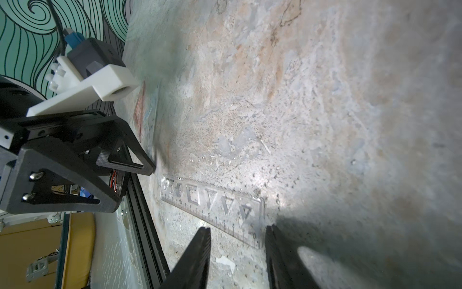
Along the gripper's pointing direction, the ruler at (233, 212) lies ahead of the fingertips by 2.2 cm.
